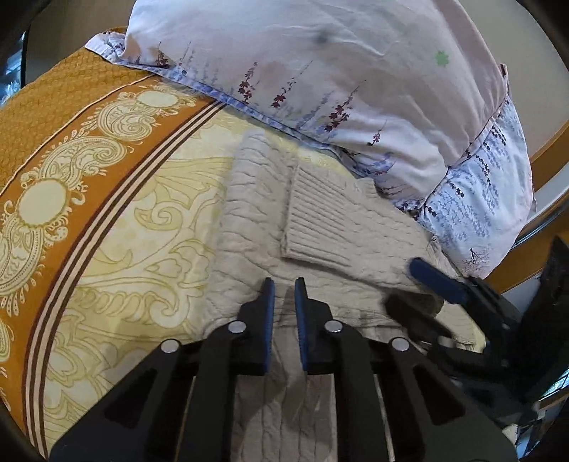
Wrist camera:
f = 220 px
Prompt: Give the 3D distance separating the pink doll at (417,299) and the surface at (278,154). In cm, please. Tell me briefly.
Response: I can't find the pink doll in this picture.

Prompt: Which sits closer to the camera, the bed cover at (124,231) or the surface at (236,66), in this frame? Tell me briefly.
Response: Going with the bed cover at (124,231).

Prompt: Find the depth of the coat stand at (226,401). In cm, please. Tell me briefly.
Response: This image doesn't seem to have a coat stand in it.

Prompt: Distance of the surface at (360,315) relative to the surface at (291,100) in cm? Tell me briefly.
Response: It comes to 21.4 cm.

